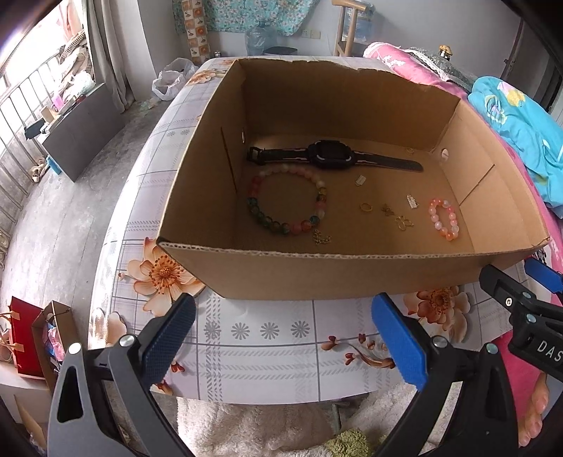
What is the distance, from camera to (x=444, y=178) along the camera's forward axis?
24.4 cm

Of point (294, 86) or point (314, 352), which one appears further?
point (294, 86)

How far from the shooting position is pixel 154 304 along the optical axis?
166 mm

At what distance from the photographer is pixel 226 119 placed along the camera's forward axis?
0.159m

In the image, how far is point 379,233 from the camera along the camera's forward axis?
8.00 inches

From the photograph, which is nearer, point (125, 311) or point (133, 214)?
point (125, 311)

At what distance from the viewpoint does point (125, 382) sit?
0.042 m

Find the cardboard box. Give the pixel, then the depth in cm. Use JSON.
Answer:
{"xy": [246, 274], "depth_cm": 10.2}

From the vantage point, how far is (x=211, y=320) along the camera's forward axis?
167 mm

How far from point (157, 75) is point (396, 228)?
1834 mm

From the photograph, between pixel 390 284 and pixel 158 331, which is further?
pixel 390 284

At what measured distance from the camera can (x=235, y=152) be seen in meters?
0.200

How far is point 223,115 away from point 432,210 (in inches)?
9.50

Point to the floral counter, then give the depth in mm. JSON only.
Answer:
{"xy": [267, 334], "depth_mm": 163}

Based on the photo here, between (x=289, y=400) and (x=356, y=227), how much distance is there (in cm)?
17.1

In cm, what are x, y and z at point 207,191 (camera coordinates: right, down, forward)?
(-4.7, -2.9, 12.9)

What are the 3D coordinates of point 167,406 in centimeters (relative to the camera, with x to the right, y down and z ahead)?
(-25.4, 37.7, 31.8)

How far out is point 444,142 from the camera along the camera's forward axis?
232 mm

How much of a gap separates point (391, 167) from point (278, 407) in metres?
0.304
